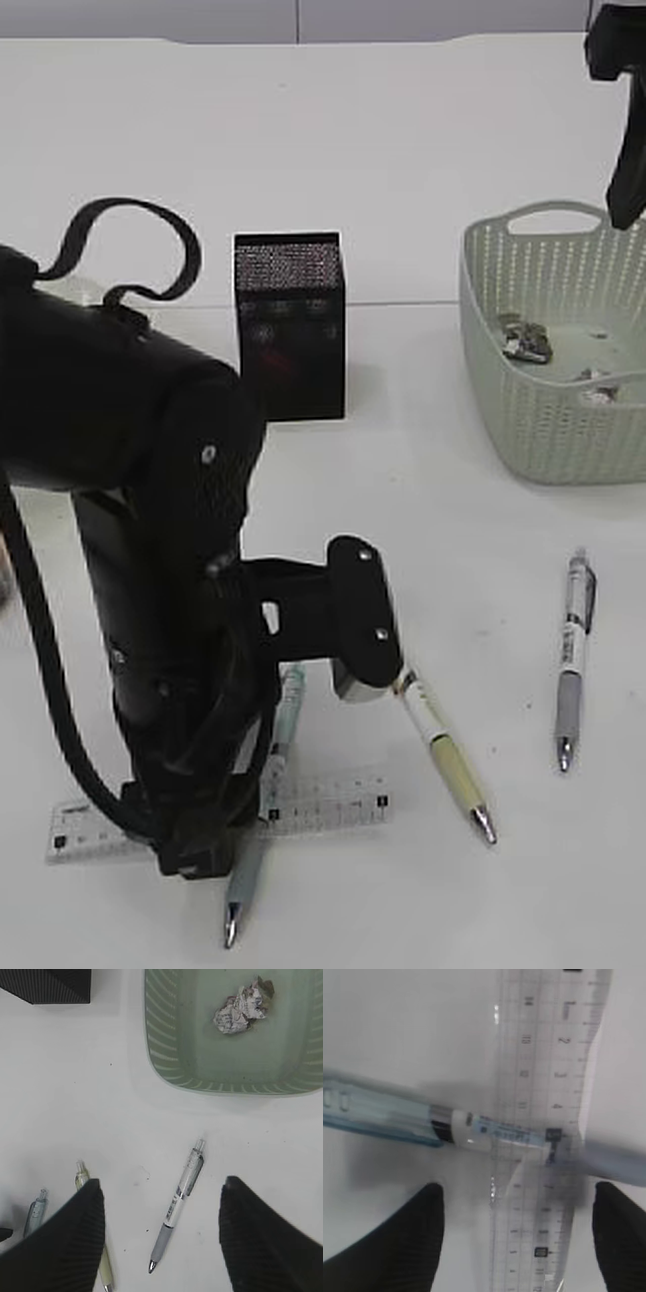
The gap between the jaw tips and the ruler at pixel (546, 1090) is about 1.8 inches.
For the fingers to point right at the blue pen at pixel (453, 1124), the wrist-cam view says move up.
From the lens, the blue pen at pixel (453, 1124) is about 4.1 inches away.
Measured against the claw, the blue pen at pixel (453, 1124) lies left.
